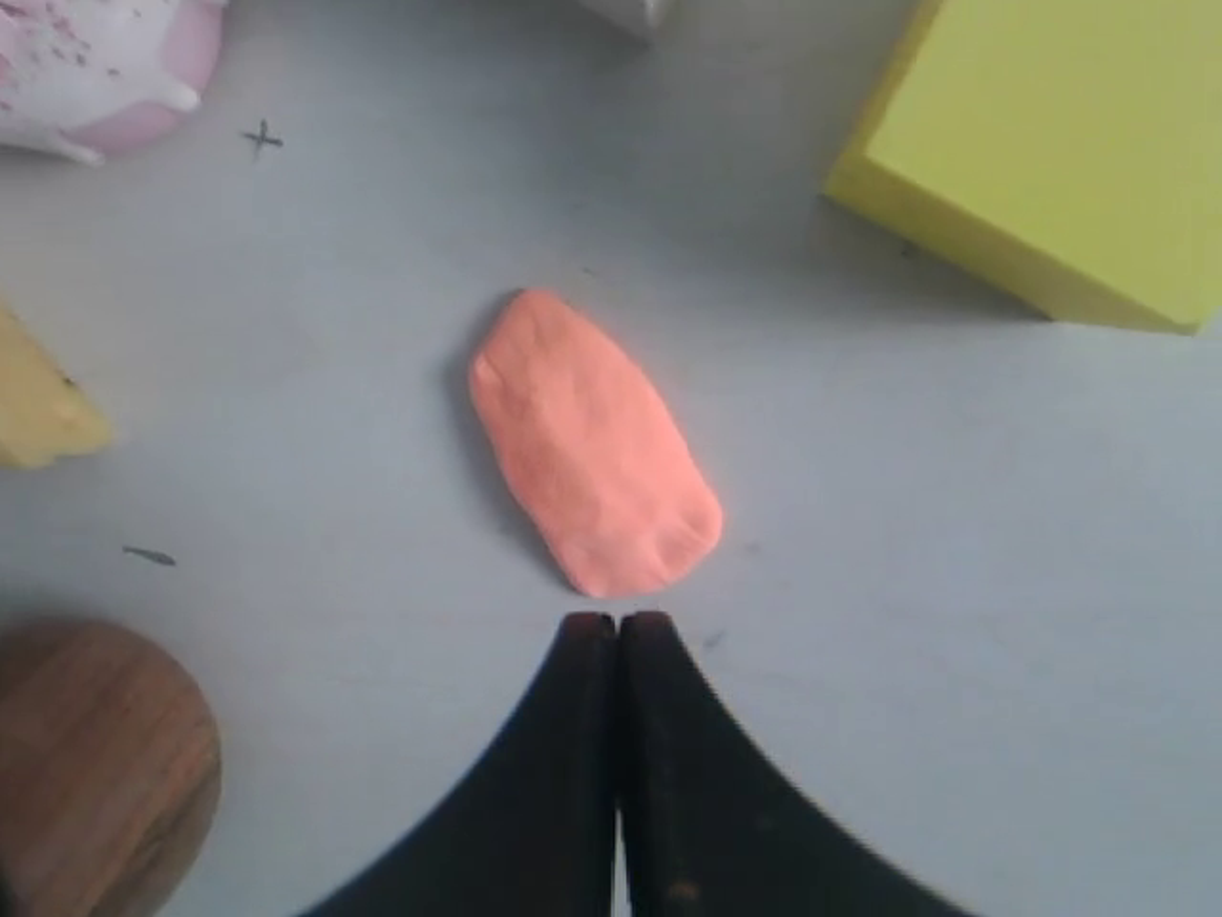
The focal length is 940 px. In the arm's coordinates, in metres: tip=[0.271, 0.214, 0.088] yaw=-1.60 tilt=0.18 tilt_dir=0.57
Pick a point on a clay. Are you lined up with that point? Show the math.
Clay: at (587, 440)
Spot straight below the gripper: (652, 484)
Error right in the image ≈ -0.015 m
Error up in the image ≈ 0.010 m
Image right, in the arm's axes = (cos(yaw), sin(yaw)) = (cos(-1.60), sin(-1.60)) = (-0.029, -1.000)
Image up, in the arm's axes = (-sin(yaw), cos(yaw)) = (1.000, -0.029)
Move = error right * image right + error up * image up = -0.015 * (-0.029, -1.000) + 0.010 * (1.000, -0.029) = (0.010, 0.015) m
New position = tip + move = (0.271, 0.214) + (0.010, 0.015) = (0.281, 0.229) m
Distance to move = sqrt(0.010^2 + 0.015^2) = 0.018 m
Lined up (within 0.02 m)? 0.018 < 0.02, so yes
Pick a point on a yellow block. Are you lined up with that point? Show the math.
Yellow block: at (1037, 142)
Spot straight below the gripper: (652, 484)
Error right in the image ≈ 0.062 m
Error up in the image ≈ 0.072 m
Image right, in the arm's axes = (cos(yaw), sin(yaw)) = (cos(-1.60), sin(-1.60)) = (-0.029, -1.000)
Image up, in the arm's axes = (-sin(yaw), cos(yaw)) = (1.000, -0.029)
Move = error right * image right + error up * image up = 0.062 * (-0.029, -1.000) + 0.072 * (1.000, -0.029) = (0.070, -0.064) m
New position = tip + move = (0.271, 0.214) + (0.070, -0.064) = (0.341, 0.150) m
Distance to move = sqrt(0.070^2 + (-0.064)^2) = 0.095 m
Lined up (within 0.02 m)? 0.095 >= 0.02, so no
